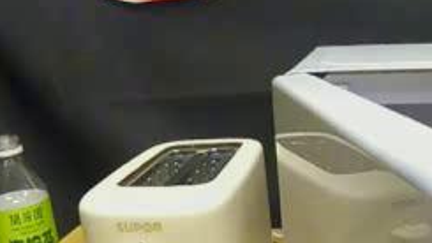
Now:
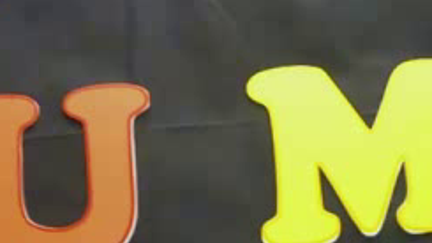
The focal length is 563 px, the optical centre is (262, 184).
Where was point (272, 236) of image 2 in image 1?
out of view
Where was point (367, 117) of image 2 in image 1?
out of view
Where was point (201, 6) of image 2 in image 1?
out of view
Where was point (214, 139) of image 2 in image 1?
out of view
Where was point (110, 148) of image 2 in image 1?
out of view
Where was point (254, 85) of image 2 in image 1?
out of view
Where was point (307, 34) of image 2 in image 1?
out of view
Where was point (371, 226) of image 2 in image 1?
out of view
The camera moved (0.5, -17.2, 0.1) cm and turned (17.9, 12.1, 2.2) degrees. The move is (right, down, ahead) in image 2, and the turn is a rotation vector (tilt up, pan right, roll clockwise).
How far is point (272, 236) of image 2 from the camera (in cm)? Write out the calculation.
Same point in image 1: out of view, so can't triangulate
Depth: about 76.3 cm
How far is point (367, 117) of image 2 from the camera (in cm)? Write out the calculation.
Same point in image 1: out of view, so can't triangulate
Depth: about 79.7 cm
